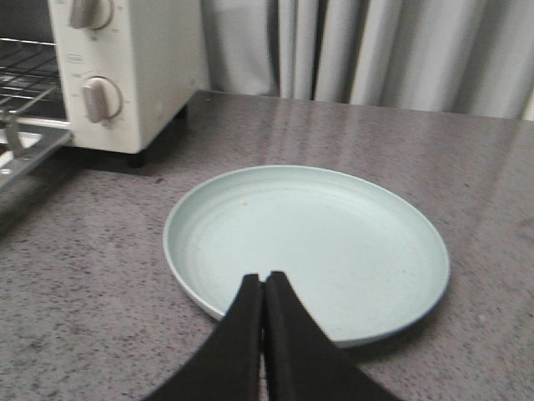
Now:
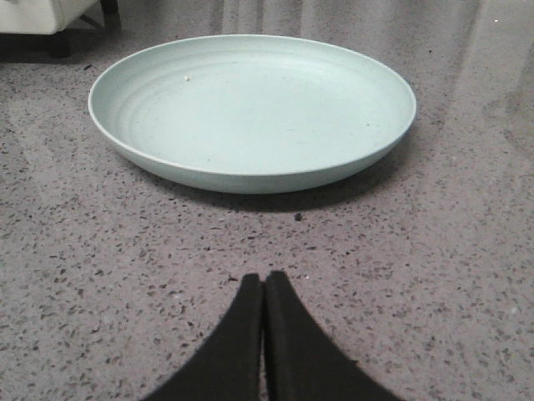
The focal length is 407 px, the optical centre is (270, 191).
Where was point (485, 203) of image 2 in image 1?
[507, 375]
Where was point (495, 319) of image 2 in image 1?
out of view
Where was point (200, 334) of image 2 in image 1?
out of view
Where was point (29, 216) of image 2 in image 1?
[107, 345]
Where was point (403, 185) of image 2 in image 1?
[432, 345]
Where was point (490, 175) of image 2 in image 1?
[514, 342]
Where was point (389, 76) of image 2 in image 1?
[424, 225]
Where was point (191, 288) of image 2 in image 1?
out of view
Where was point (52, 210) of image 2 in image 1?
[126, 340]
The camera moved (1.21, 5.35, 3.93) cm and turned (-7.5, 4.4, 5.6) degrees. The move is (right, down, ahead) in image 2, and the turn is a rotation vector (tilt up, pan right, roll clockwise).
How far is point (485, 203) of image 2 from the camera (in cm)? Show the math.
In image 1: (507, 375)
Lens distortion: small
With the camera's turn undone = (507, 375) rotated by (7.5, -4.4, -5.6) degrees = (470, 288)
Disparity in y = 288 - 203 = 85 px
Pixels from centre = 288 - 191 = 97 px
Depth = (focal length * move down - pixels from centre * move ahead) / disparity = (407 * 5.35 - 97 * 3.93) / 85 = (2177.45 - 381.21) / 85 = 1796.24 / 85 = 21.1 cm
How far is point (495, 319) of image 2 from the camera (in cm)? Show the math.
In image 1: out of view, so can't triangulate
Depth by eye ≈ 15.9 cm
